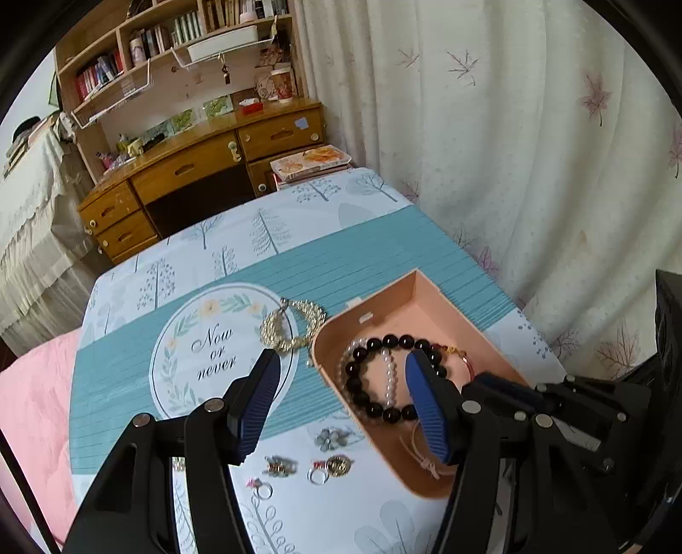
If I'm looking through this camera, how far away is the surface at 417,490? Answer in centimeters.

13.3

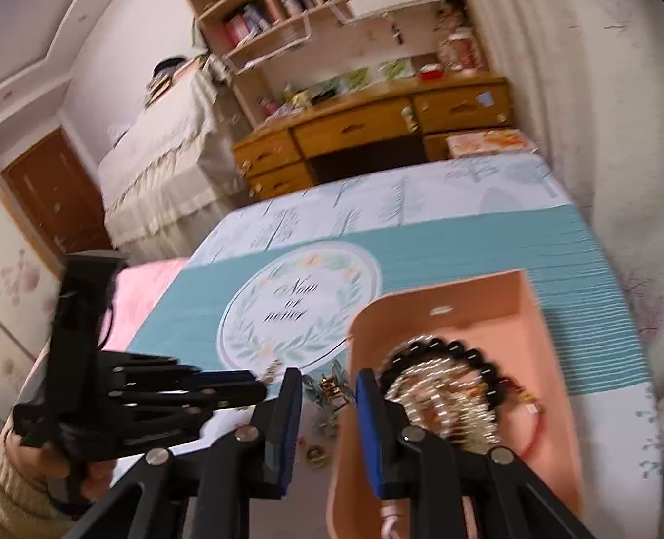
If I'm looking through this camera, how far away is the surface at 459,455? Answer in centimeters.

6.6

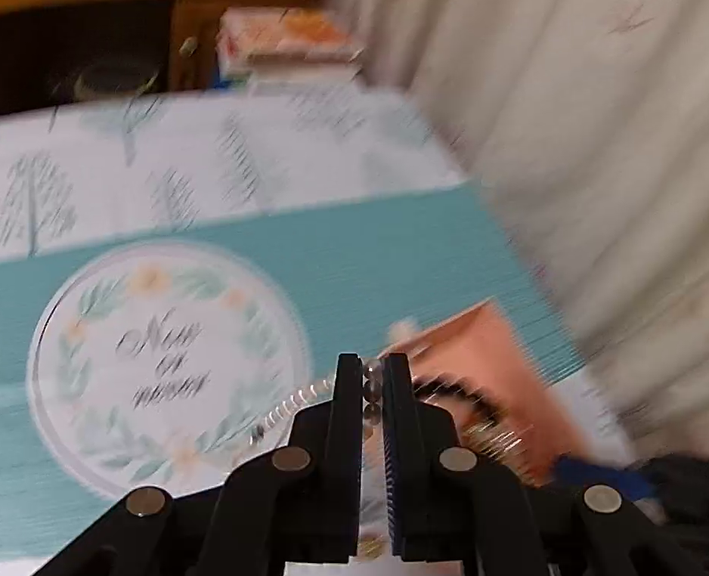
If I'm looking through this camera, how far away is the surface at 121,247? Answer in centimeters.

33.6

